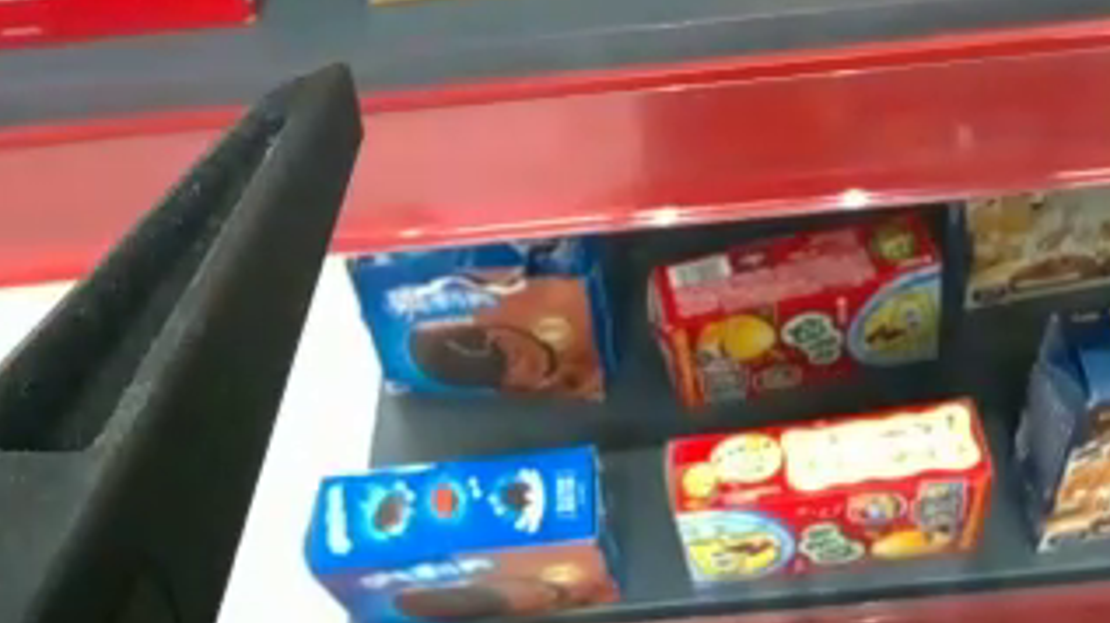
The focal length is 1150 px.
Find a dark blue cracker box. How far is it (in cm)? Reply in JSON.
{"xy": [488, 313], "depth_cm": 57.5}
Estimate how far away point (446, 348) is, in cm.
59.1
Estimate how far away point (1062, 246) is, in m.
0.593
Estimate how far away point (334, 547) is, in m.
0.496
